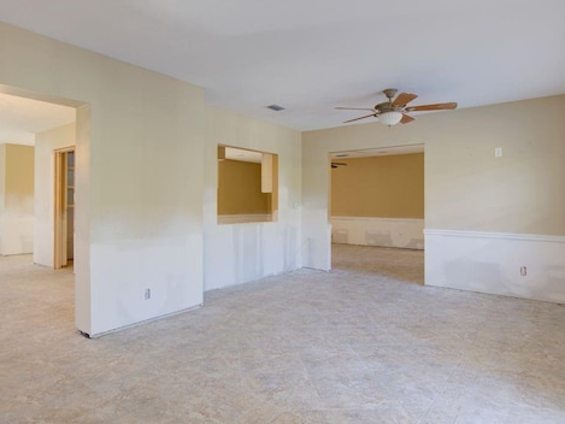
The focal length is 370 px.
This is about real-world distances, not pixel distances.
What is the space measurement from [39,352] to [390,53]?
407 centimetres

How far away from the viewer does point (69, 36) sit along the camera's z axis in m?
2.89

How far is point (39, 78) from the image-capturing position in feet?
9.28

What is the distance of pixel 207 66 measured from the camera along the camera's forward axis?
3.67 m

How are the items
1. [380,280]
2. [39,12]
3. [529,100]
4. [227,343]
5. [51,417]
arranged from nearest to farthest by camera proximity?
1. [51,417]
2. [39,12]
3. [227,343]
4. [529,100]
5. [380,280]

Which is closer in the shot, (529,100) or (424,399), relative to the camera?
(424,399)

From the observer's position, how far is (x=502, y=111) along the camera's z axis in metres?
5.38

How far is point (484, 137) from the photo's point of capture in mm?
5506

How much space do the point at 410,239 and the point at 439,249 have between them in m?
4.73

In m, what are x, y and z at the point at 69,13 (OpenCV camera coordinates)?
(-1.58, -1.47, 2.53)

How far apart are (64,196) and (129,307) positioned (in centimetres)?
423

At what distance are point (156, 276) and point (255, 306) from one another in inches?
51.3

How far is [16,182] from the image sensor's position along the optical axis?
7999 millimetres

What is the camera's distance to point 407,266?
24.8ft

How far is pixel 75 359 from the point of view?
2.83 m

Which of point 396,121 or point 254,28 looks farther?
point 396,121

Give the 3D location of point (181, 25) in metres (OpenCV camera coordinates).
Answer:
(-0.81, -1.48, 2.80)

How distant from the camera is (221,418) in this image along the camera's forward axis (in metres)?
2.18

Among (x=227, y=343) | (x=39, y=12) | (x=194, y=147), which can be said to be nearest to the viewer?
(x=39, y=12)

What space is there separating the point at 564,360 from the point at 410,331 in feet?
3.78

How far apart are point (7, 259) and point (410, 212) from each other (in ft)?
32.5

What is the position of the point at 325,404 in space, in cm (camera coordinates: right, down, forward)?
(26, 121, 241)

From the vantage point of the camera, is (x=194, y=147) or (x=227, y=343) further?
(x=194, y=147)
